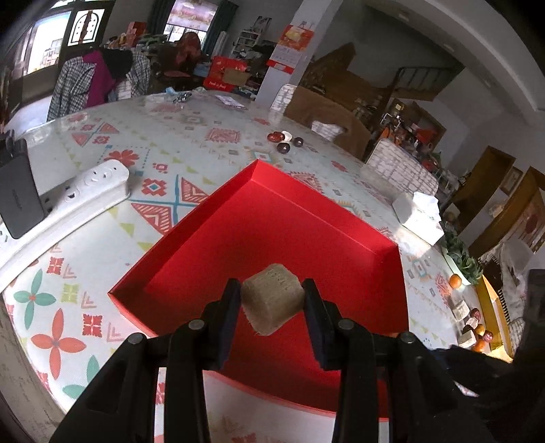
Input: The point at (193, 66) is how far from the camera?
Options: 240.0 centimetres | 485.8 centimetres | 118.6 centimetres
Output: 240.0 centimetres
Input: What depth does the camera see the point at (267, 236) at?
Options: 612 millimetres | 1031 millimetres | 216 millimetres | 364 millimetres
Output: 216 millimetres
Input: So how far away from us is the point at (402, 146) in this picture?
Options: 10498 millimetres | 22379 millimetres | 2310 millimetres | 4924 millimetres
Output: 2310 millimetres
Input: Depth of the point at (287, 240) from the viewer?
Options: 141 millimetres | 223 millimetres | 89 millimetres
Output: 223 millimetres
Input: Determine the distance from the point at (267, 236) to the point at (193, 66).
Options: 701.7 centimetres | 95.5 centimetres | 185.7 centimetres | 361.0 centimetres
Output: 361.0 centimetres
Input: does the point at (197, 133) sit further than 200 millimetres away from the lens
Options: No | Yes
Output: Yes
